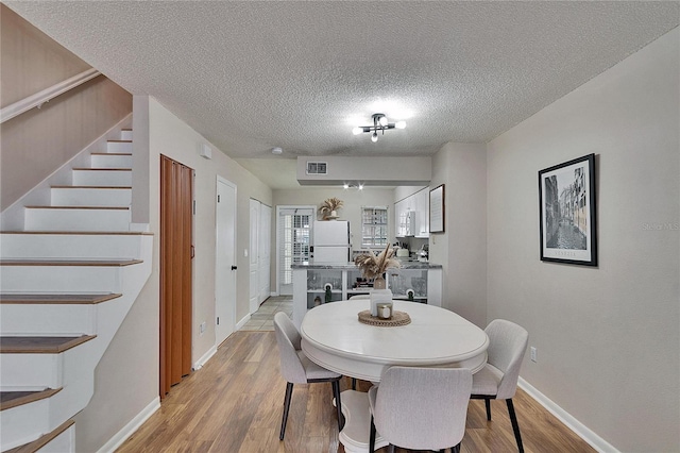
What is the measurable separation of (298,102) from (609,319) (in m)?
2.63

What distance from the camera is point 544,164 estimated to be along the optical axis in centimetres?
258

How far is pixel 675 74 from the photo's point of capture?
1.61 meters

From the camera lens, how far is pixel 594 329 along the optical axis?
2094mm

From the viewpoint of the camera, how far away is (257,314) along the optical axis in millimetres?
5555

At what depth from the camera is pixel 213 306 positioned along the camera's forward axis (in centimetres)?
363

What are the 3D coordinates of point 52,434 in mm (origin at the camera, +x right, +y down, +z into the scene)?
(-1418, 1025, 1541)

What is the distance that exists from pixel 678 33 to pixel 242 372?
3984 millimetres

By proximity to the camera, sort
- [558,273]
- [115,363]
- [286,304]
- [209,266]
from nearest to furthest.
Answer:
1. [115,363]
2. [558,273]
3. [209,266]
4. [286,304]

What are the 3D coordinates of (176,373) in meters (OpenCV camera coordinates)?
(-1.49, 1.34, 2.85)

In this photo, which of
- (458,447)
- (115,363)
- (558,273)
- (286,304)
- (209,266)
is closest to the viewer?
(458,447)

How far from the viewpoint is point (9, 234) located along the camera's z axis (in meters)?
2.06

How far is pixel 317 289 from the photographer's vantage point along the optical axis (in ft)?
13.1

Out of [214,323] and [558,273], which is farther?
[214,323]

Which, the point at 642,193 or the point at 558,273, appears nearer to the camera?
the point at 642,193

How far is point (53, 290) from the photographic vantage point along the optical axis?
1.91 meters

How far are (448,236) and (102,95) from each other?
3828mm

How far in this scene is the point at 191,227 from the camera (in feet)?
10.2

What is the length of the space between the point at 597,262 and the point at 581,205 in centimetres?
40

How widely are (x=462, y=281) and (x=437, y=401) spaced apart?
7.53 feet

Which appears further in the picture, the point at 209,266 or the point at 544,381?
the point at 209,266

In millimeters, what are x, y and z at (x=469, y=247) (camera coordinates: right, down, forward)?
(1459, 234, 3529)

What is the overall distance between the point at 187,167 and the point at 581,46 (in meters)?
3.14
